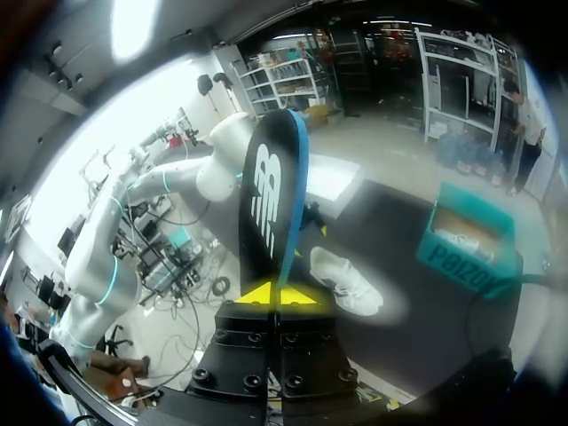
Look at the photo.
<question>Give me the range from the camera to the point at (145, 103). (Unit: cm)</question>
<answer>277.5 centimeters</answer>
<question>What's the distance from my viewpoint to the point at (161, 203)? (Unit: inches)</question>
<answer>124.2 inches</answer>
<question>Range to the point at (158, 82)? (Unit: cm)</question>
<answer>276.0 centimeters</answer>
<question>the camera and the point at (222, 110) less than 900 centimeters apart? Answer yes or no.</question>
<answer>yes</answer>
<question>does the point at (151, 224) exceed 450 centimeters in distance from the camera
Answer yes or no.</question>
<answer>no</answer>
